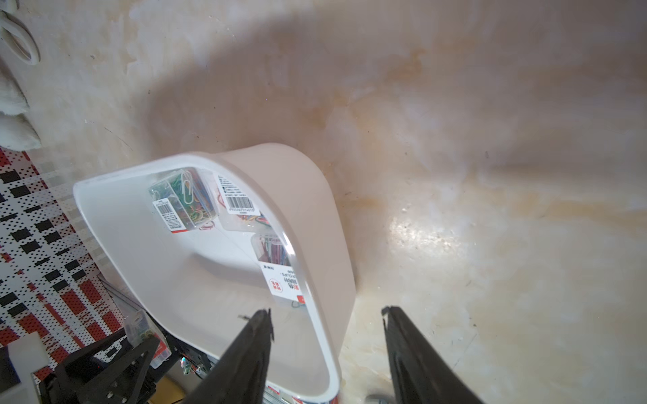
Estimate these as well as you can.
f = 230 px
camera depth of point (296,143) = 15.1 cm
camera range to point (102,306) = 62.9 cm
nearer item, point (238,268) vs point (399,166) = point (399,166)
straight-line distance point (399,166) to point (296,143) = 6.8 cm
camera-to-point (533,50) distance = 8.7 cm
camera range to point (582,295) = 11.2 cm
